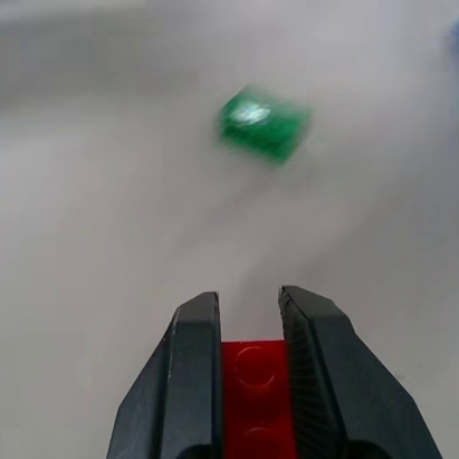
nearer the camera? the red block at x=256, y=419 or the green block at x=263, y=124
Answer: The red block
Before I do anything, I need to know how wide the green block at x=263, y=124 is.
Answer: 0.037 m
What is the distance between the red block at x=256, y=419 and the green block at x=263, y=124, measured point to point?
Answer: 0.136 m
